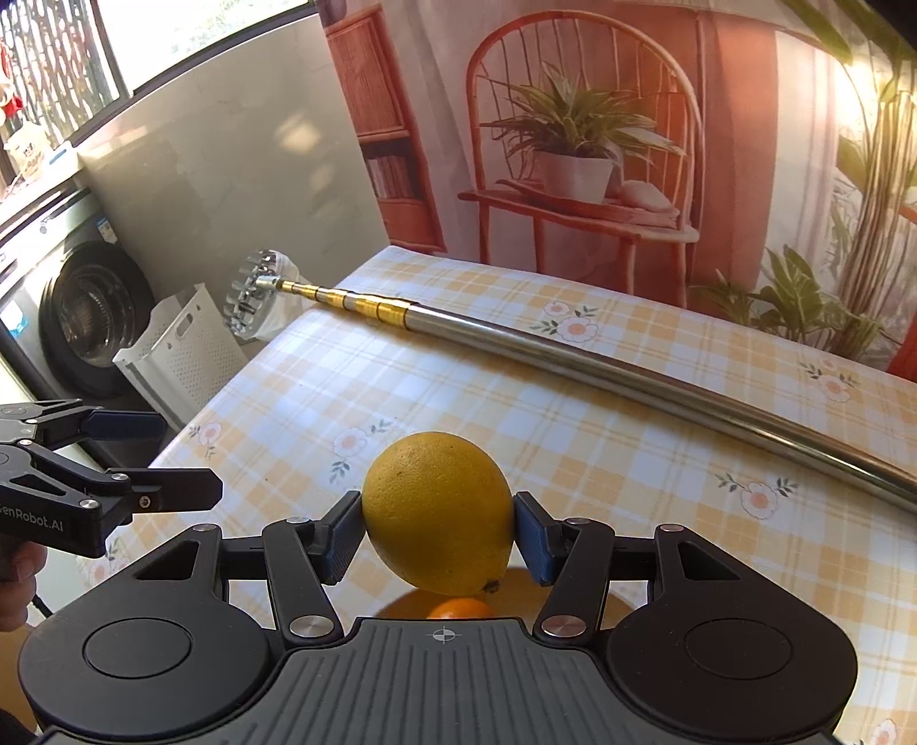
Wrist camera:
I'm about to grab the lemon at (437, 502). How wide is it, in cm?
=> I'd say 4.5 centimeters.
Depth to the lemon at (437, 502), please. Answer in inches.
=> Close to 4.6 inches.
